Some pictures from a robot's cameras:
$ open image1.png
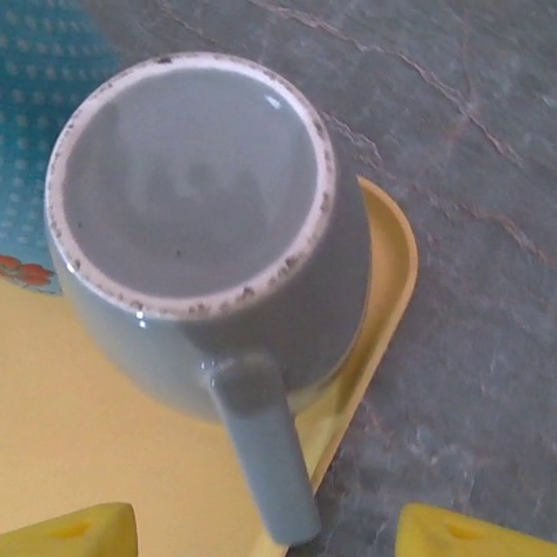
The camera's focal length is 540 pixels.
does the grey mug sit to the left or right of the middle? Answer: left
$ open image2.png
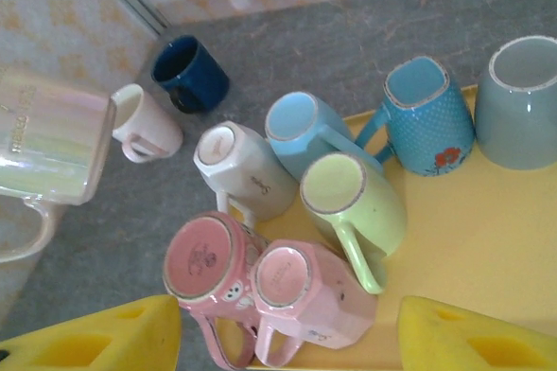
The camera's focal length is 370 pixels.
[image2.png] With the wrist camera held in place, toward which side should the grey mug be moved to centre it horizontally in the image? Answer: left
